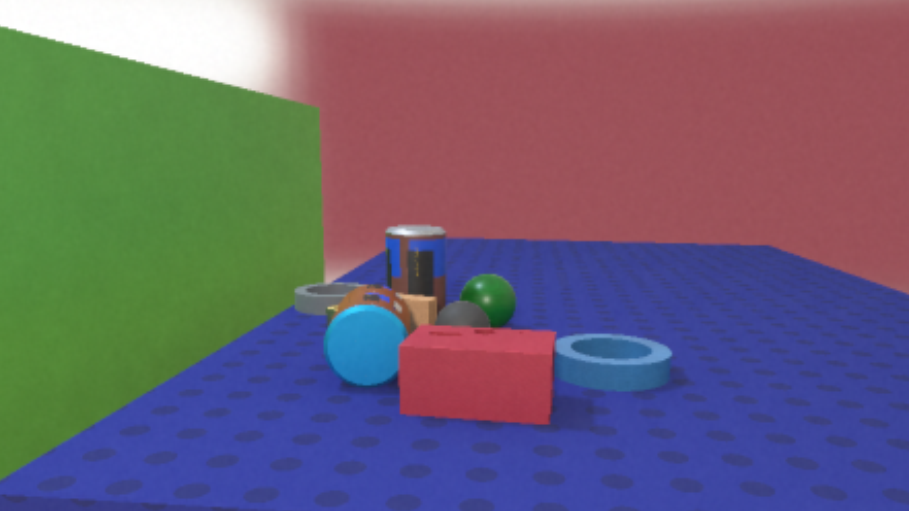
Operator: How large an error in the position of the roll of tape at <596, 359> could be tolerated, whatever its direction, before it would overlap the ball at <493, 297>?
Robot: ~11.0cm
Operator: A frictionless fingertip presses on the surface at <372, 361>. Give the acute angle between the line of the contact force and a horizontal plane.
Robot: ~0°
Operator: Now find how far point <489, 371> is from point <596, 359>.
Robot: ~13.4cm
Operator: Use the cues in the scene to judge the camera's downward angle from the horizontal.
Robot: ~8°
